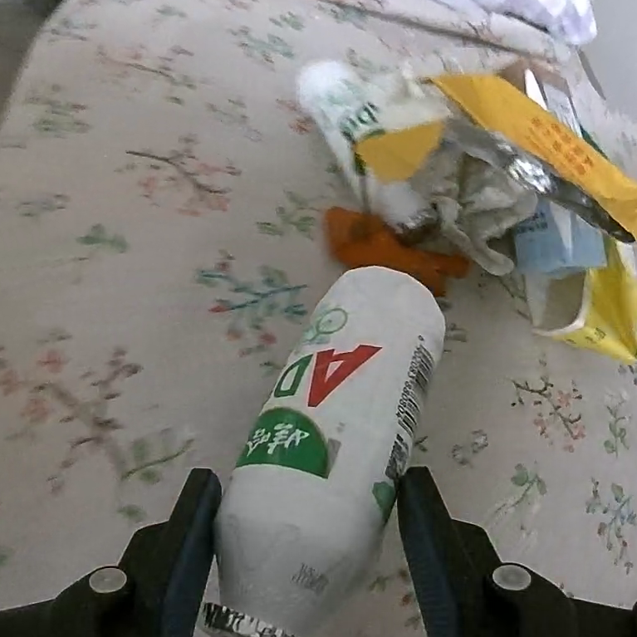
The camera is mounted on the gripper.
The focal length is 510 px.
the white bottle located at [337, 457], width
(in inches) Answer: 1.4 inches
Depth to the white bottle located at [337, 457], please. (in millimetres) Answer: 104 millimetres
